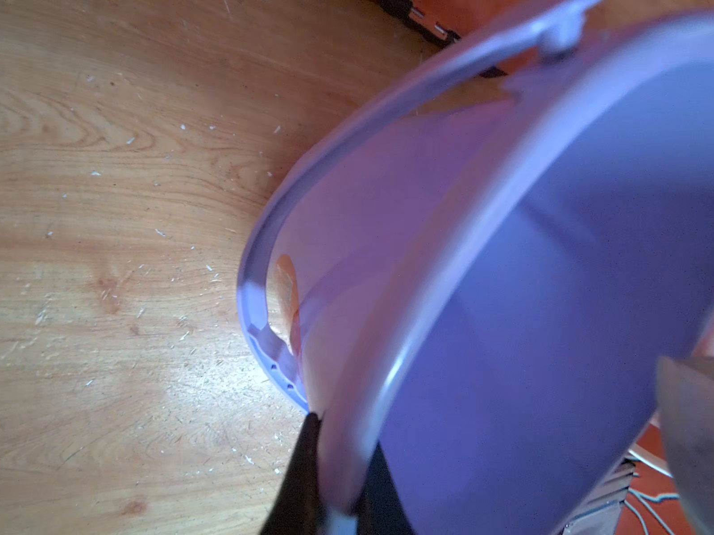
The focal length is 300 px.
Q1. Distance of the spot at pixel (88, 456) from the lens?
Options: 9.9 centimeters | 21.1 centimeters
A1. 21.1 centimeters

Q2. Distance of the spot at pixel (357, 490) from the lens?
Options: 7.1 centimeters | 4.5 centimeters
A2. 7.1 centimeters

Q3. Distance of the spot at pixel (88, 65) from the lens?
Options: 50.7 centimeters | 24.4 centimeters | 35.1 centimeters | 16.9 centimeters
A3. 16.9 centimeters

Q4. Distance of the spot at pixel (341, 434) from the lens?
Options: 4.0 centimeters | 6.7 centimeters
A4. 6.7 centimeters

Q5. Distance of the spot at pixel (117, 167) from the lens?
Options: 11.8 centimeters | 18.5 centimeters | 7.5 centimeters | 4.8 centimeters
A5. 18.5 centimeters

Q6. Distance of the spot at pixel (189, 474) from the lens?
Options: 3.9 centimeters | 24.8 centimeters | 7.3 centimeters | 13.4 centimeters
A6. 24.8 centimeters

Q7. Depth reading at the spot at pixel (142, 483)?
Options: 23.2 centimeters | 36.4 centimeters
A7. 23.2 centimeters

